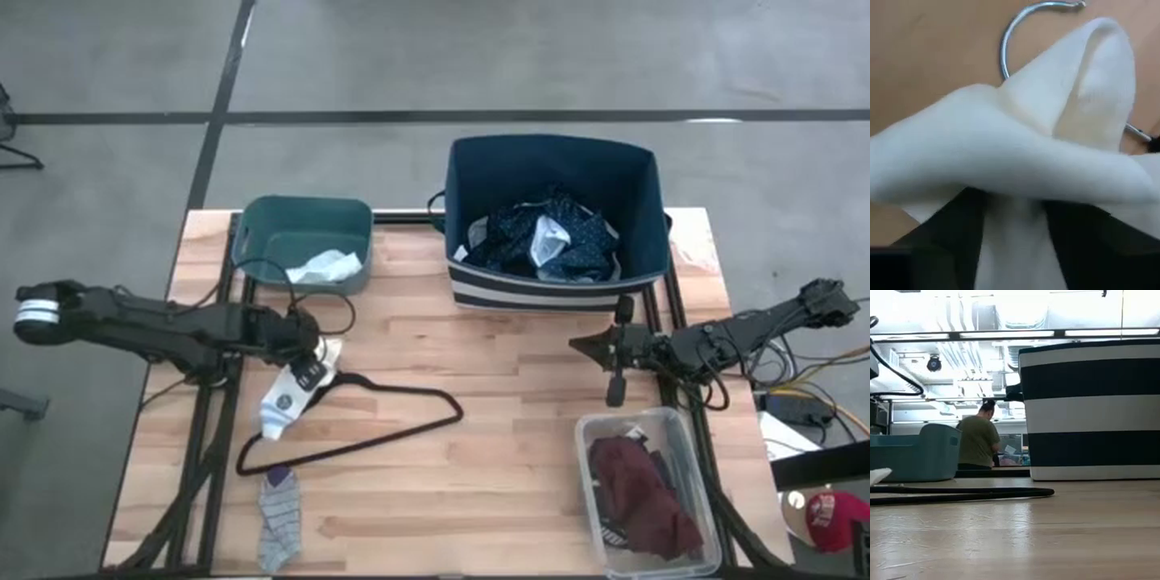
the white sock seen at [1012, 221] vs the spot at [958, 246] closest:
spot at [958, 246]
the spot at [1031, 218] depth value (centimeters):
10.5
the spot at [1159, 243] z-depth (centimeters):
6.3
